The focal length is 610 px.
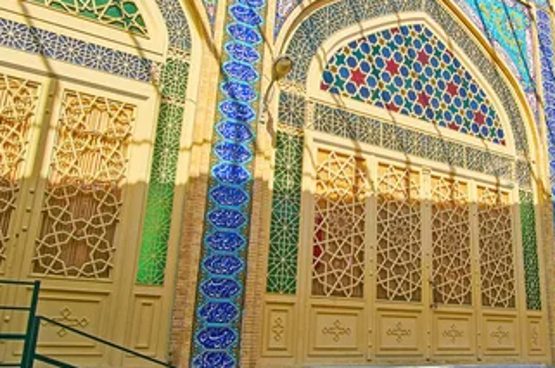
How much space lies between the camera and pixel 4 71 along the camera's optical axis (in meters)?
5.10

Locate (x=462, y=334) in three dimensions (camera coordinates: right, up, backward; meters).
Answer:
(2.16, -1.76, -7.00)

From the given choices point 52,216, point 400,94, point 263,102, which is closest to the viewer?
point 52,216

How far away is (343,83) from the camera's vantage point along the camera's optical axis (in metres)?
6.88

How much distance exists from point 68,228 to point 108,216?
311mm

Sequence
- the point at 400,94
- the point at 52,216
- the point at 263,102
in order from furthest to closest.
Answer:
the point at 400,94
the point at 263,102
the point at 52,216

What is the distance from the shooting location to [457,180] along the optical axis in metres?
7.50

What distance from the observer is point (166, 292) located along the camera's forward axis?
5.33 m

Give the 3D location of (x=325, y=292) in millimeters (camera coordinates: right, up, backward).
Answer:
(499, -1084, -6164)

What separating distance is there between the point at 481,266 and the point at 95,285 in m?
4.56

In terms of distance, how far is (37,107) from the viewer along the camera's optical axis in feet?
16.9

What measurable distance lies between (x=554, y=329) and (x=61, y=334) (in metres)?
5.98

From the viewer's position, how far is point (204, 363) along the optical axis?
5286 millimetres

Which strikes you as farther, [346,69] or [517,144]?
[517,144]

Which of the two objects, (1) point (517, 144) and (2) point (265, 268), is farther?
(1) point (517, 144)

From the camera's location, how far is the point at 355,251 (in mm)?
6457

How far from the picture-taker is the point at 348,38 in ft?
23.1

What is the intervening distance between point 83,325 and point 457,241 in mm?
4317

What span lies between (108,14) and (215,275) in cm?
248

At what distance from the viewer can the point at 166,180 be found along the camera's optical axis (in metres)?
5.53

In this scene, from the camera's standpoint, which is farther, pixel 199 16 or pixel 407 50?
pixel 407 50

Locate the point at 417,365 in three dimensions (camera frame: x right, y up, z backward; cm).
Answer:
(153, -197, -661)

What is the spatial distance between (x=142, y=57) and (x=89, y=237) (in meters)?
1.66
